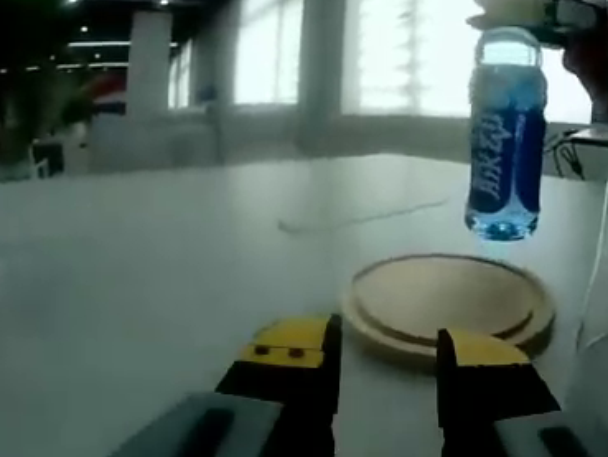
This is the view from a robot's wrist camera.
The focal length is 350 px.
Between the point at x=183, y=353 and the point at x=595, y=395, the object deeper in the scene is the point at x=183, y=353.
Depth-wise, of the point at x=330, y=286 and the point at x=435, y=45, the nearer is the point at x=330, y=286.
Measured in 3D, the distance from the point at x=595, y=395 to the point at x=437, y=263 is 191 mm.
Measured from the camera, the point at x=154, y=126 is 955 mm away.
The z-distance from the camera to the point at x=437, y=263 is 304 mm.
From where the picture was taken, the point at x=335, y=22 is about 2273 mm away.
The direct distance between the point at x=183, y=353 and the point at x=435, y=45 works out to 1866 mm.
